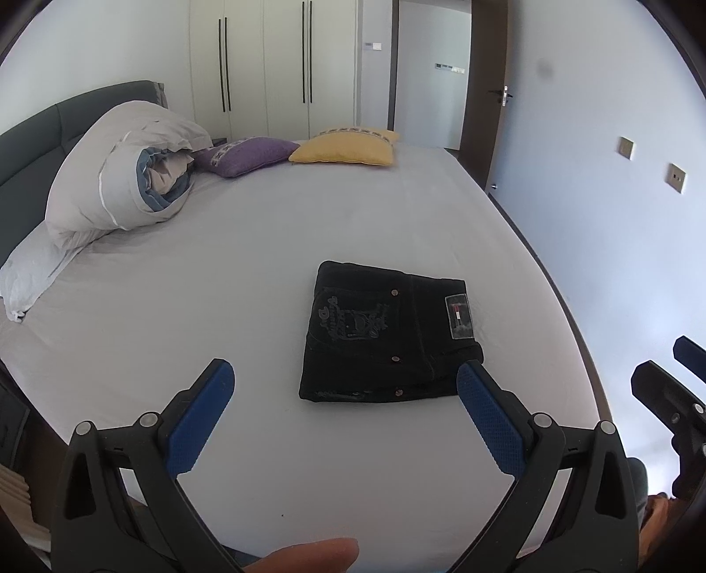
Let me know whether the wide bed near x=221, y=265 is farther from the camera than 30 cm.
Yes.

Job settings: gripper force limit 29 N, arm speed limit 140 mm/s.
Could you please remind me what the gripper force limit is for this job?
It is 29 N.

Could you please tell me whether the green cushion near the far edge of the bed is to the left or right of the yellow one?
There is no green cushion there; the one beside the yellow cushion is purple, and it is to the left.

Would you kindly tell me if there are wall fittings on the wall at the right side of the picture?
Yes, there are.

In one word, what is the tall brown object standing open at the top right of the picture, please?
Door

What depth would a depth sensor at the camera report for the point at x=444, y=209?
86.4 cm.

